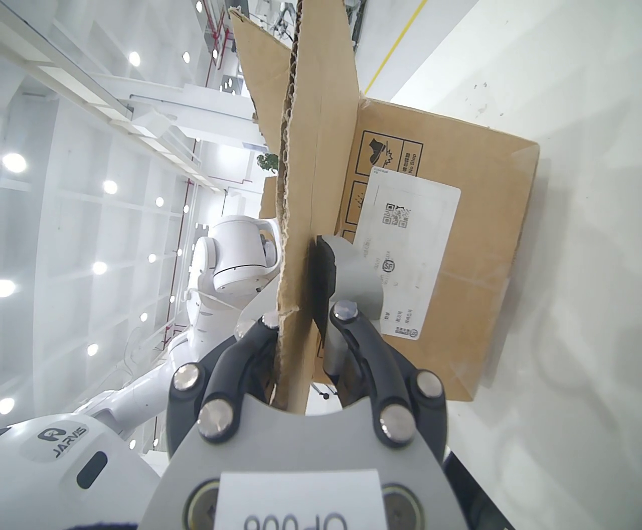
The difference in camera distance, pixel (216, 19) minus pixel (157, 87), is 1.43 metres.
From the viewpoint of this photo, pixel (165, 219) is 7.56 metres away.
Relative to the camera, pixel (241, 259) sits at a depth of 0.31 metres.
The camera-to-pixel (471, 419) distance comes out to 0.23 metres.
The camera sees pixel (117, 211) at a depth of 5.83 metres.
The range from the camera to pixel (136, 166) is 6.30 metres.
